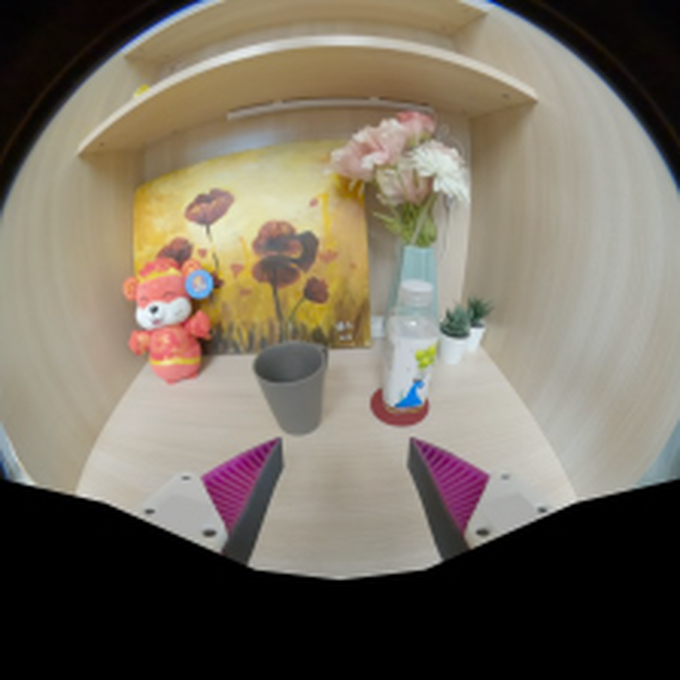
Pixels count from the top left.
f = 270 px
point column 150, row 286 depth (from camera) = 0.362 m.
distance from camera to point column 253, row 168 = 0.393 m.
point column 505, row 229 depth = 0.372 m.
point column 435, row 335 distance from lens = 0.297 m.
